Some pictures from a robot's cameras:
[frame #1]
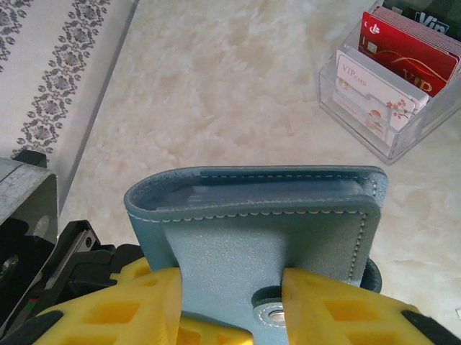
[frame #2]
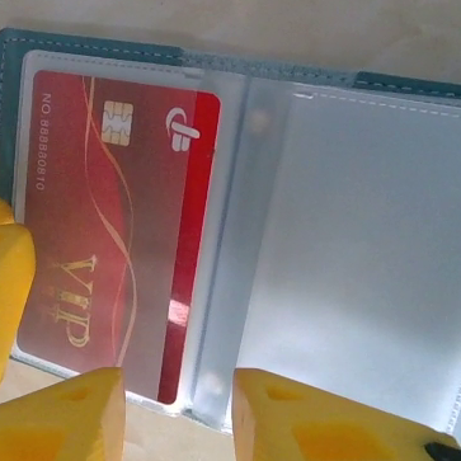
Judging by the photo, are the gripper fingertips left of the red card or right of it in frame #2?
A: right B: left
A

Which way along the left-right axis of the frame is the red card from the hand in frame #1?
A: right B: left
A

